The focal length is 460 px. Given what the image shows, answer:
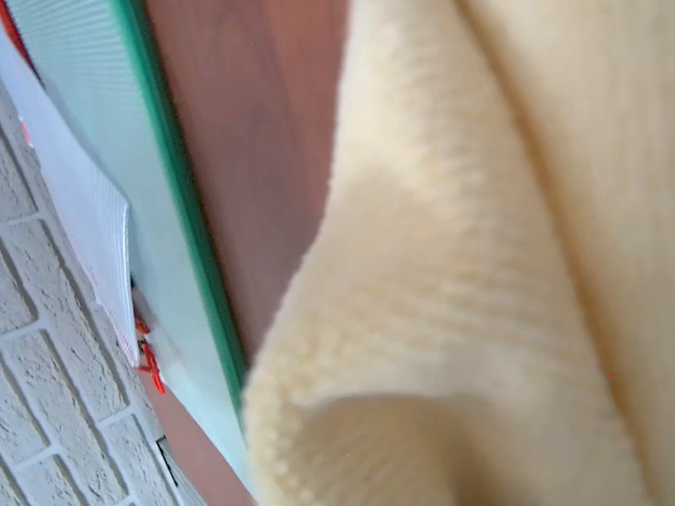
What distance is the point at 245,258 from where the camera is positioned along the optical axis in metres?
0.183

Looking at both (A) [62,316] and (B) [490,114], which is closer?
(B) [490,114]

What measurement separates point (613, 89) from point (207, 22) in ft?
0.416

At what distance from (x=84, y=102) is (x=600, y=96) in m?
0.289

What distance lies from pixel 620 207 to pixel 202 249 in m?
0.178

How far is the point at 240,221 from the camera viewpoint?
0.576 feet

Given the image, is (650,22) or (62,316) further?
(62,316)

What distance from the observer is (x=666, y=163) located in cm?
4.5

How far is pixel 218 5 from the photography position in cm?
13.9

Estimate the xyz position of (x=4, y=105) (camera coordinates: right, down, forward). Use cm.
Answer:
(-35.1, -14.4, 61.7)

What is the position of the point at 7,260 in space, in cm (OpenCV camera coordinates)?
(-36.6, 1.5, 62.8)

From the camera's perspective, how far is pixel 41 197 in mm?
636

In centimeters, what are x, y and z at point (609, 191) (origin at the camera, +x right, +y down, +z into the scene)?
(3.1, -0.7, 4.8)

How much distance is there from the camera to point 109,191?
316 millimetres

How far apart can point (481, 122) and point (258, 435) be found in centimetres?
4.8

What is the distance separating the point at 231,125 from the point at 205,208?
0.167 ft

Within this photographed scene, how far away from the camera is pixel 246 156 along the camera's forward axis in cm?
15.5

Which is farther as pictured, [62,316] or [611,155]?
[62,316]

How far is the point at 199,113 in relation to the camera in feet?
0.568

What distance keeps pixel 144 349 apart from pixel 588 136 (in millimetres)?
444

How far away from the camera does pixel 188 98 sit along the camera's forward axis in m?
0.176
